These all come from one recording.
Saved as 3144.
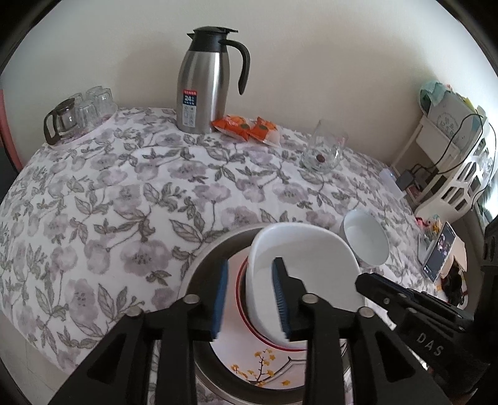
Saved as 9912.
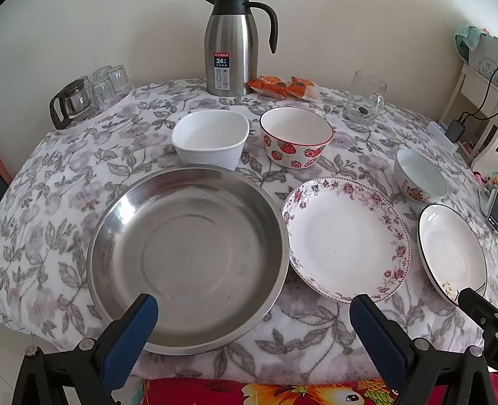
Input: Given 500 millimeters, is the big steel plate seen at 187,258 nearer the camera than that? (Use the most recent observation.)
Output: Yes.
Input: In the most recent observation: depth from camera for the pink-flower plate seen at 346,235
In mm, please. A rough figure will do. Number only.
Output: 274
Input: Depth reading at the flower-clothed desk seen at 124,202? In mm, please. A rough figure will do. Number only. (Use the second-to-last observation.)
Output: 284
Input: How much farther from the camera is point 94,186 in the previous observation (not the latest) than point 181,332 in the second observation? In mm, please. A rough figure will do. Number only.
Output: 86
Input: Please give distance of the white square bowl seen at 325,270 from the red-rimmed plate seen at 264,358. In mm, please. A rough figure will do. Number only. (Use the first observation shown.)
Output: 119
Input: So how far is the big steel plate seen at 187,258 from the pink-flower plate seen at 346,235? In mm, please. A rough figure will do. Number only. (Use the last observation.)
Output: 202
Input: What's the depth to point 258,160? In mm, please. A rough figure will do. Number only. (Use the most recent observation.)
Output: 363
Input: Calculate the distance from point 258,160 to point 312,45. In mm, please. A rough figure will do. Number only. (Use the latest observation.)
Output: 449
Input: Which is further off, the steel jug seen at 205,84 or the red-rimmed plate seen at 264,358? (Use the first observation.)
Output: steel jug
